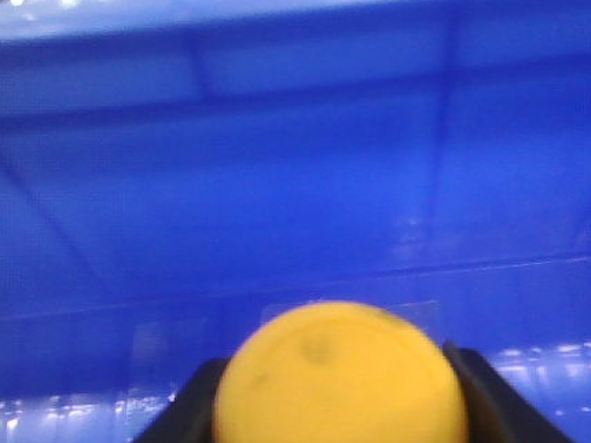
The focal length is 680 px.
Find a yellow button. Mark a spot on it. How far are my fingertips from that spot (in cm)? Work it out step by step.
Where the fingertips would meet: pixel (344, 405), depth ≈ 11.7 cm
Yellow button: pixel (341, 424), depth ≈ 9.8 cm
Forward = object depth − fingertip depth = 9.8 − 11.7 = -1.9 cm
Right of the fingertips ≈ -0.1 cm
Down from the fingertips ≈ -0.3 cm
Total distance = √(forward² + right² + down²) = √((-1.9)² + (-0.1)² + (-0.3)²) = 1.9 cm
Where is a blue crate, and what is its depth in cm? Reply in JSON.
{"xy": [510, 152], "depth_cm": 23.7}
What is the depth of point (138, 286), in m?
0.292
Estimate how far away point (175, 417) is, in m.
0.091
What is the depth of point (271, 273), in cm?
29.2
